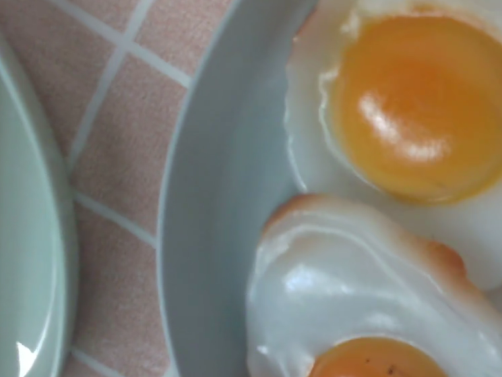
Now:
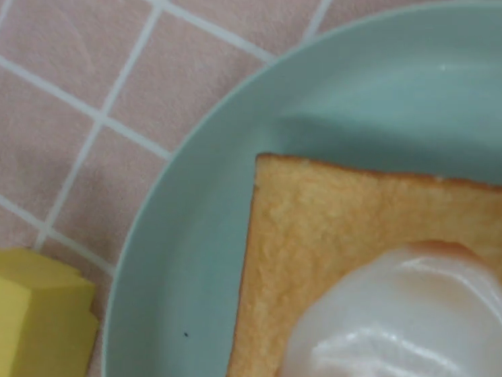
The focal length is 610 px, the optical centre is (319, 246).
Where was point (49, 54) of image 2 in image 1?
out of view
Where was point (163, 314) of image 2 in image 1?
out of view
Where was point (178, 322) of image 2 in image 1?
out of view
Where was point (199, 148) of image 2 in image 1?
out of view
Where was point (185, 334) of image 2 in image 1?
out of view
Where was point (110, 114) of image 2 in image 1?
out of view
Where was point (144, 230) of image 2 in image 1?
out of view
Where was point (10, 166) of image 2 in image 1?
out of view
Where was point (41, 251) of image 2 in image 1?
out of view
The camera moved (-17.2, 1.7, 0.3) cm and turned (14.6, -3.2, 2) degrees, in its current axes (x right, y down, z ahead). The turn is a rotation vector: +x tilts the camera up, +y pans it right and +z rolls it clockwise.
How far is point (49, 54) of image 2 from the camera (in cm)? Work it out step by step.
Same point in image 1: out of view, so can't triangulate
Depth by eye ≈ 20.4 cm
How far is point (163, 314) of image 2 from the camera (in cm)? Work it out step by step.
Same point in image 1: out of view, so can't triangulate
Depth by eye ≈ 18.8 cm
